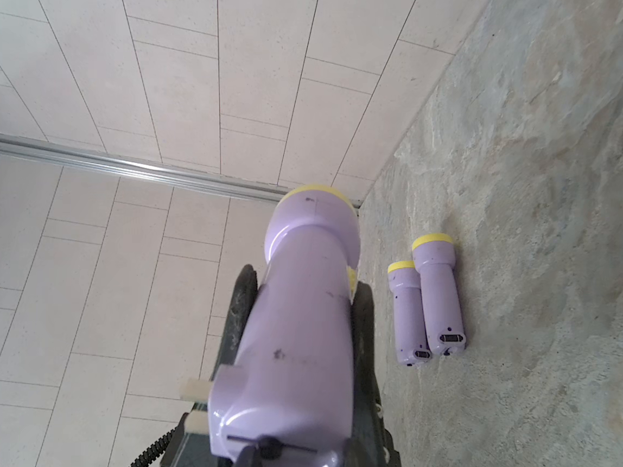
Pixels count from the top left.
Q1. Tell the distance of the fingers tips to the small black plug at (270,446).
A1. 0.3 inches

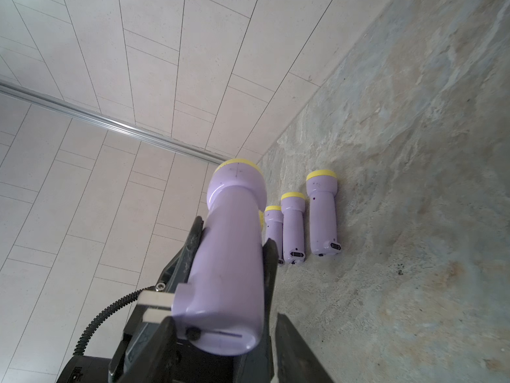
Q2. Tell the distance of the fingers tips to the small dark knob at (193,333).
A2. 0.5 inches

